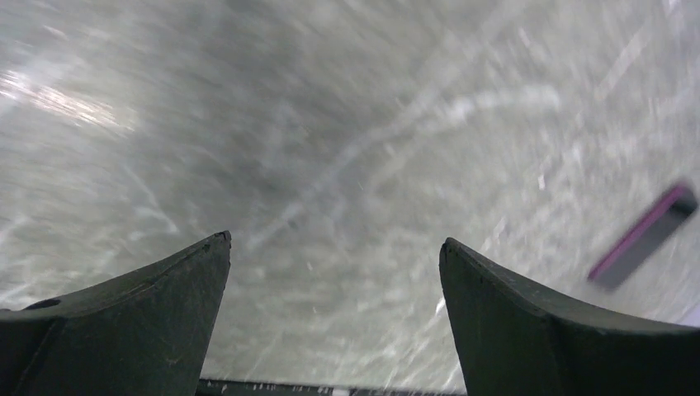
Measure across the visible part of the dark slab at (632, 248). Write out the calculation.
Physical size ≈ 14.8 cm
Opposite edges: (597, 284), (692, 189)
Apparent size = √((692 − 597)² + (284 − 189)²) = 134 px
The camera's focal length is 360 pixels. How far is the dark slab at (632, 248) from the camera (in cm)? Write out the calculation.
Distance = focal length × physical size / apparent size = 360 × 14.8 / 134 = 39.8 cm
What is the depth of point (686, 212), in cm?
41.5
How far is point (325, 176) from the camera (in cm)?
22.3
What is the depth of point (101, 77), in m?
0.158
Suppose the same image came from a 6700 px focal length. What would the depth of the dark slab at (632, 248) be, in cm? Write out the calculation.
Distance = focal length × physical size / apparent size = 6700 × 14.8 / 134 = 740.0 cm
